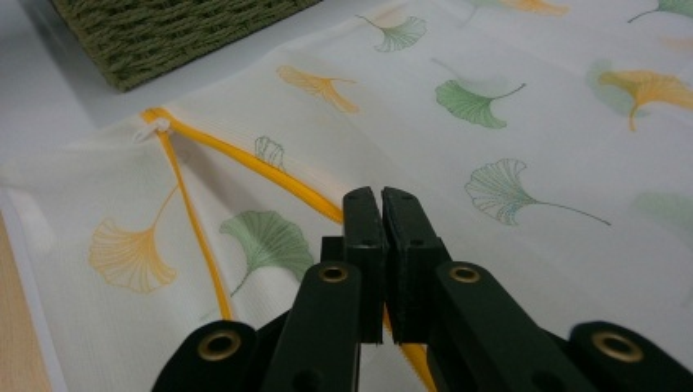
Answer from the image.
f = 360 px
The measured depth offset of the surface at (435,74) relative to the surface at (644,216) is 7.6 cm.
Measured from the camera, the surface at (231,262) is 16.9 cm away.
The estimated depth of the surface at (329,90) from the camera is 24.2 cm.
